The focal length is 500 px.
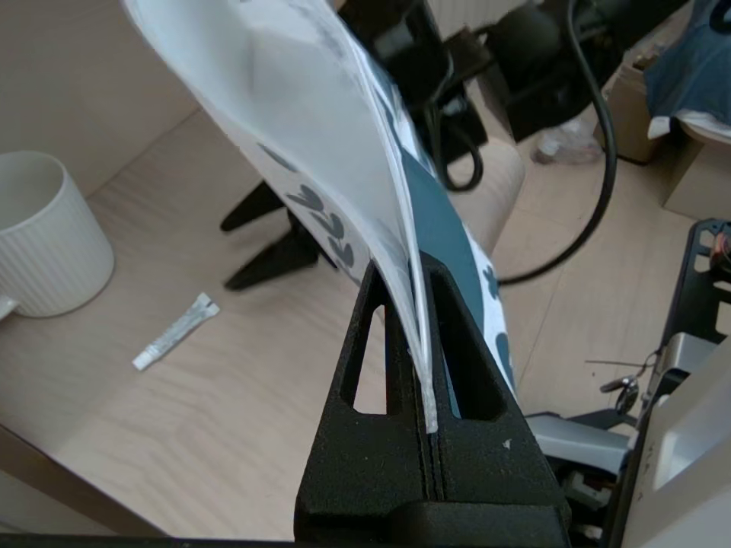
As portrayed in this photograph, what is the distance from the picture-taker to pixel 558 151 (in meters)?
1.58

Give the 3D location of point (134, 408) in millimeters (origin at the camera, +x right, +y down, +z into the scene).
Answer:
(-161, 93, 341)

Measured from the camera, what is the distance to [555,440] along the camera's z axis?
0.84m

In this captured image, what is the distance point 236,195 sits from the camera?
0.47 m

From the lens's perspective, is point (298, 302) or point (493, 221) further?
point (493, 221)

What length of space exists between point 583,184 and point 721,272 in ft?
3.27

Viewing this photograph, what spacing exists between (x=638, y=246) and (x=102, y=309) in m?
1.41

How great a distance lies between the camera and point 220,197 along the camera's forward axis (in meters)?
0.47

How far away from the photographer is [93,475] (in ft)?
1.03

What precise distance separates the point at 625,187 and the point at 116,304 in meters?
1.55

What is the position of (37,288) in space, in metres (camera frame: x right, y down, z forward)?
(-0.242, 0.010, 0.362)

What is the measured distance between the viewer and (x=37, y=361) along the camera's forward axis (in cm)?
36.1

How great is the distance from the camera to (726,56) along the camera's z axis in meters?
1.11

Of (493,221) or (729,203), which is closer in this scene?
(493,221)

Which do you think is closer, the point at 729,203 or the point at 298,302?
the point at 298,302

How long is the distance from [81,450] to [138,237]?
0.616ft

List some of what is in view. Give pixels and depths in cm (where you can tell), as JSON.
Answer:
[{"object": "bag", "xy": [301, 114]}, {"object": "tube", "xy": [175, 331], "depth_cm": 37.8}, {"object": "white ribbed mug", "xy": [20, 236], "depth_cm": 33.2}]

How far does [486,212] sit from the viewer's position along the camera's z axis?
0.47 m
